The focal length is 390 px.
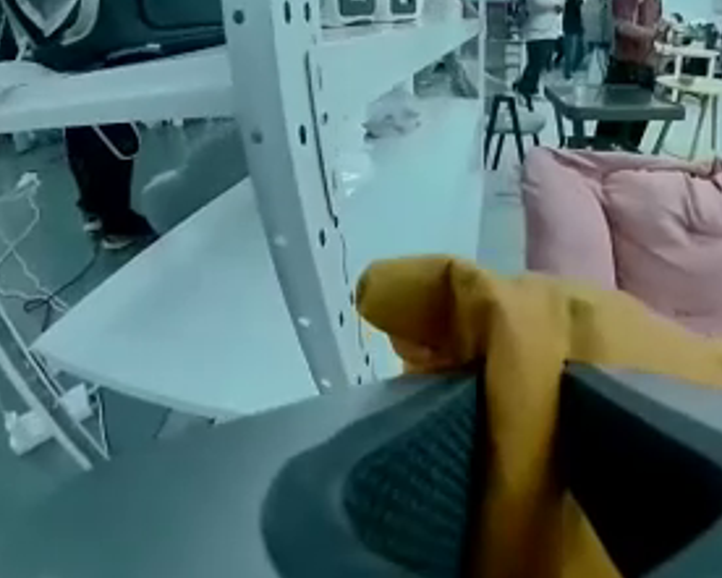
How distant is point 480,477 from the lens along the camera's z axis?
0.371 ft

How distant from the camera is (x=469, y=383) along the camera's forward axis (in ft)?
0.347

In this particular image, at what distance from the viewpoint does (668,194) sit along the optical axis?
1.358 ft

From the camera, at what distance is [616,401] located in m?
0.081

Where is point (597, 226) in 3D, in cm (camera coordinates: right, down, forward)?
(30.2, -7.0, 44.7)

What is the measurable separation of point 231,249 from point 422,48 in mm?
528

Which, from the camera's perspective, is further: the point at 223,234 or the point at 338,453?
the point at 223,234

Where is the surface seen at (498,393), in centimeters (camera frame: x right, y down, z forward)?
(3.5, 3.0, 10.6)

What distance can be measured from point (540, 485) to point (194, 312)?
61.7 cm

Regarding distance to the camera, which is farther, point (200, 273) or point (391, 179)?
point (391, 179)

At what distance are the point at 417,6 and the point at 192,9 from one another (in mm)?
986

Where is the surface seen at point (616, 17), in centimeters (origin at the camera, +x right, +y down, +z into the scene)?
(140.9, -157.1, 158.1)

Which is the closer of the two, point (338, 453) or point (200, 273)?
point (338, 453)

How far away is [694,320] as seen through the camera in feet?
1.490

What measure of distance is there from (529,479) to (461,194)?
938 millimetres

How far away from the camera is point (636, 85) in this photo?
5.636 ft

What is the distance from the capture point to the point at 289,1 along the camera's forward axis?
0.159 m

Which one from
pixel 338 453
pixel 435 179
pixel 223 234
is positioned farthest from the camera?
pixel 435 179

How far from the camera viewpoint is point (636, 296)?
0.467 meters

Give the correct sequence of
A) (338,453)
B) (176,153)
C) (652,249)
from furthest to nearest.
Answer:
(176,153) → (652,249) → (338,453)

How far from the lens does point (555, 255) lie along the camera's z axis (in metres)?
0.425

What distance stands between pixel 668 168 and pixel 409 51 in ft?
1.344

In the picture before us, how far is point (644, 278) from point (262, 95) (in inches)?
20.42
